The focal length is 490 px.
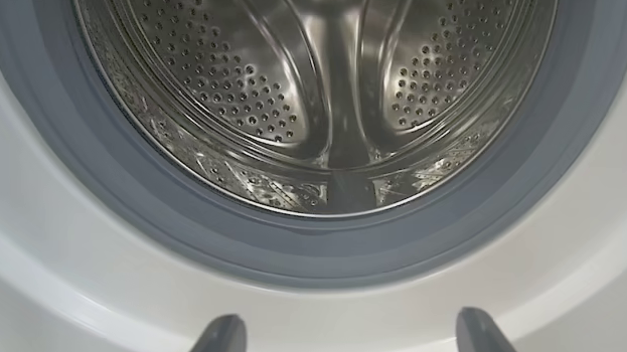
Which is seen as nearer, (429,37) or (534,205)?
(534,205)

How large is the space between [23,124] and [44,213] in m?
0.06

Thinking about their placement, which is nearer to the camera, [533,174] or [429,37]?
[533,174]

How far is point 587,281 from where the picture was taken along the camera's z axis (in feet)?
1.02

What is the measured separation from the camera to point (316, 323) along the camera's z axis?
13.71 inches

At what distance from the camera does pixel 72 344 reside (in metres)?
0.33

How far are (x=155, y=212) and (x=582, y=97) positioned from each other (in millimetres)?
258

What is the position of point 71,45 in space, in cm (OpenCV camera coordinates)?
(-13.3, -7.0, 30.5)

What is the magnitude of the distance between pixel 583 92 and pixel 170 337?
309mm

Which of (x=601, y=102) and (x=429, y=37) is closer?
(x=601, y=102)

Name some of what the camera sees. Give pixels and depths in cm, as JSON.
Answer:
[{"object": "gasket", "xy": [72, 118], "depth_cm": 28.6}]

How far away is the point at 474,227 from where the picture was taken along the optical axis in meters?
0.31

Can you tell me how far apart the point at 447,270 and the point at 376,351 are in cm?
8.6

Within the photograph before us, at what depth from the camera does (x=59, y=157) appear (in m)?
0.29

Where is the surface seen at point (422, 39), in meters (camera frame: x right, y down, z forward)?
(0.127, -0.153, 0.592)

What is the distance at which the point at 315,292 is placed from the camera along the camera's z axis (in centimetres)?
33.8

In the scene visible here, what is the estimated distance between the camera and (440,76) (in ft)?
1.97

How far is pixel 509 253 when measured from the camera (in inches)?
12.63
